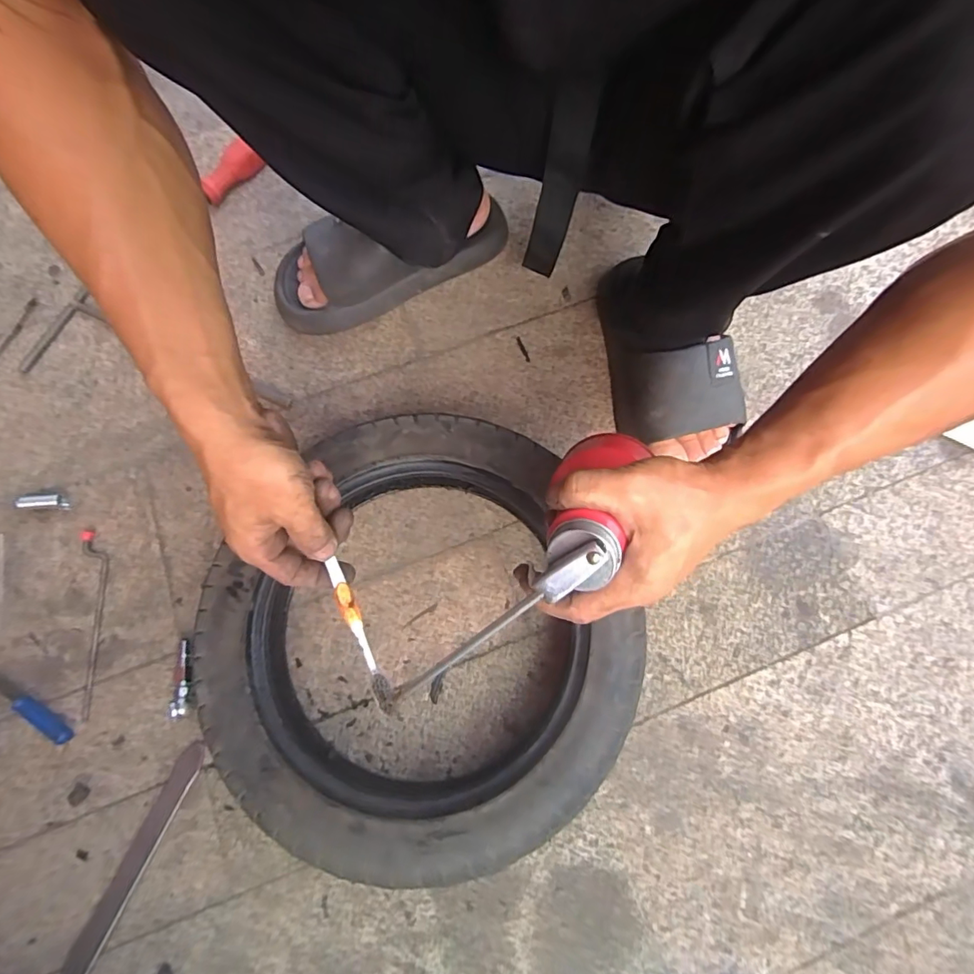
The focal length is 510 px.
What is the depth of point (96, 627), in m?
0.466
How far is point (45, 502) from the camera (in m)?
0.491
